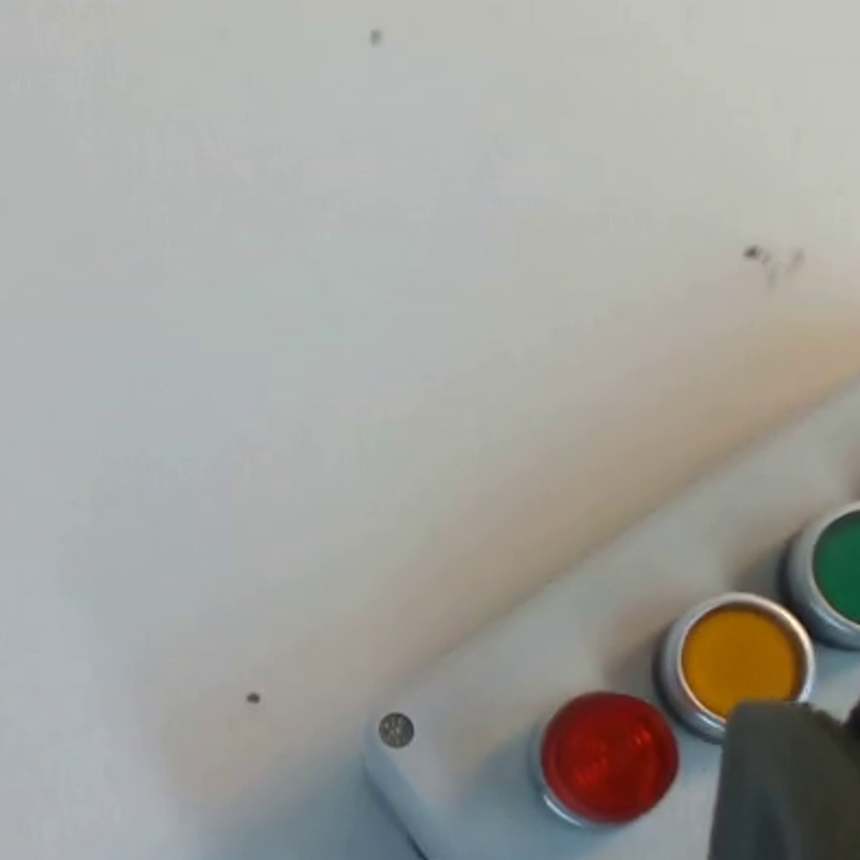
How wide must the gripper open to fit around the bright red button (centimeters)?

Looks like 2.6 cm.

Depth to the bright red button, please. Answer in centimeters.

I'd say 24.8 cm.

